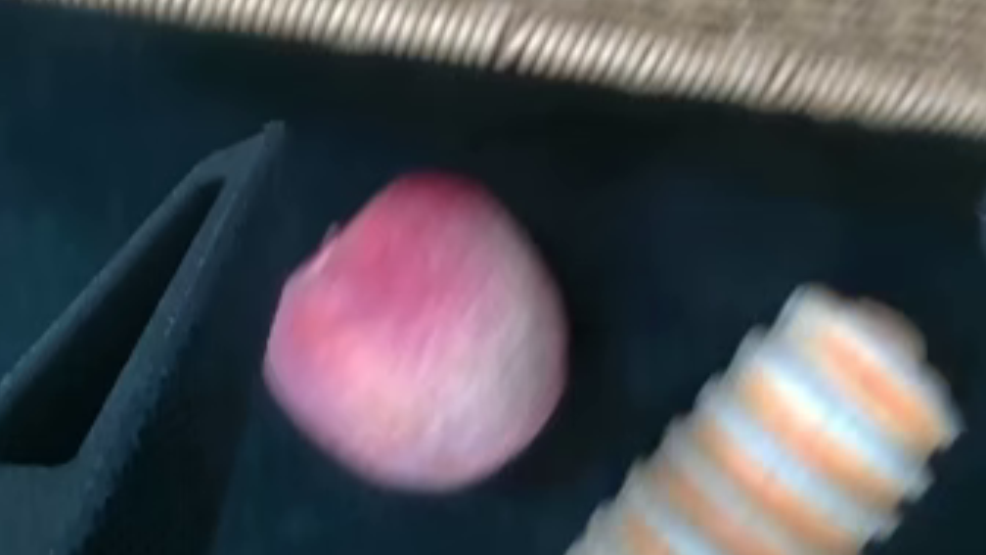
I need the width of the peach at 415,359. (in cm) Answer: 6.7cm
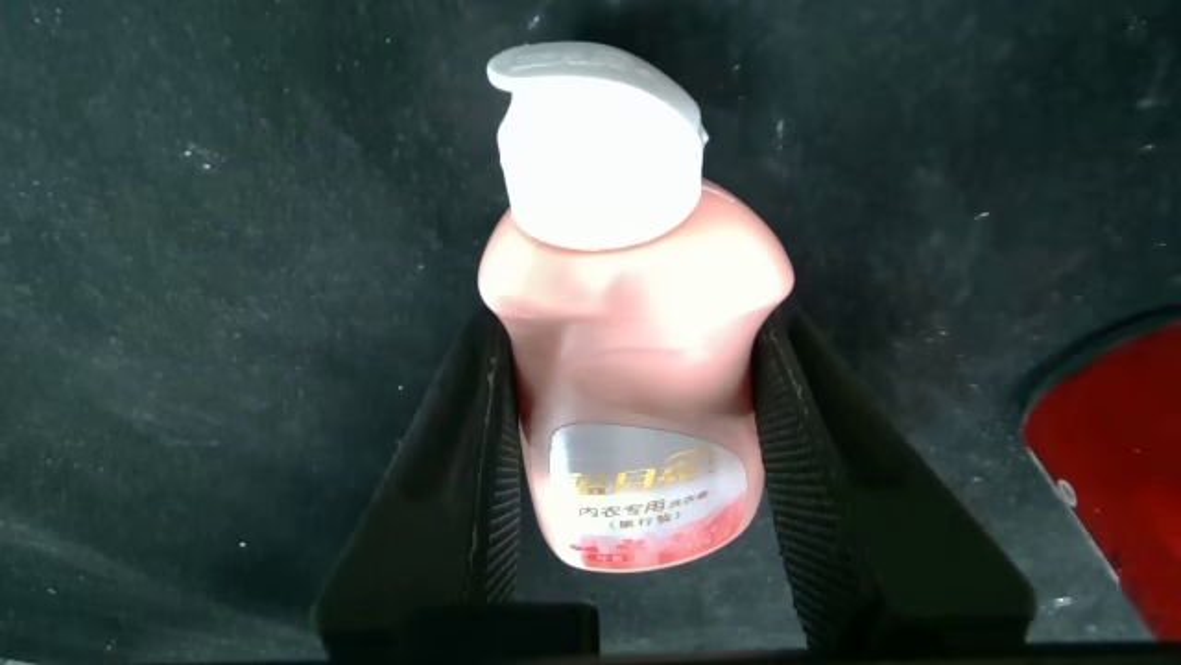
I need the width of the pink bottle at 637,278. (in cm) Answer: 4.7cm
